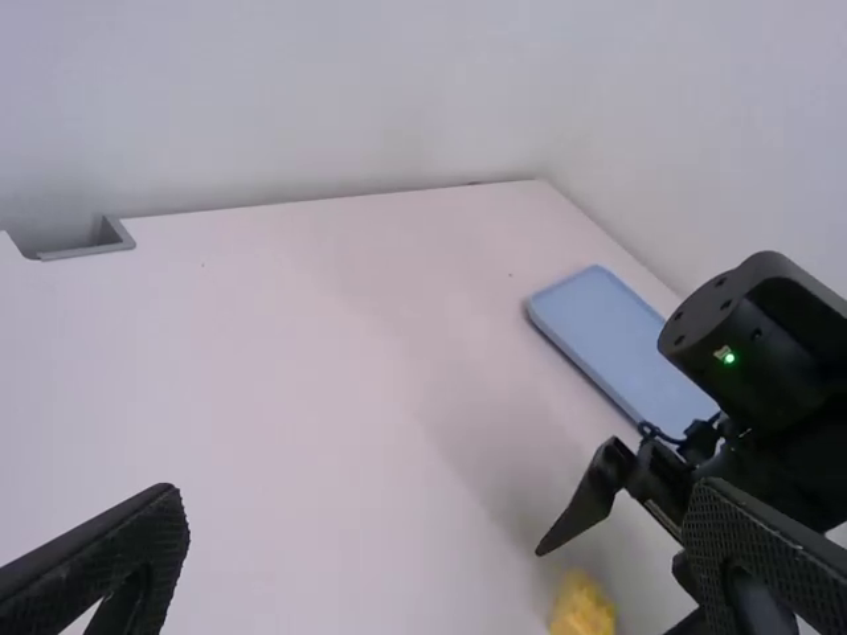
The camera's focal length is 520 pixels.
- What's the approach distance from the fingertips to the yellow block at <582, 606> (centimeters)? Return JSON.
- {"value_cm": 13.7}
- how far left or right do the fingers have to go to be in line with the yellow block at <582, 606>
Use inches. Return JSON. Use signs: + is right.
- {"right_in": 3.6}
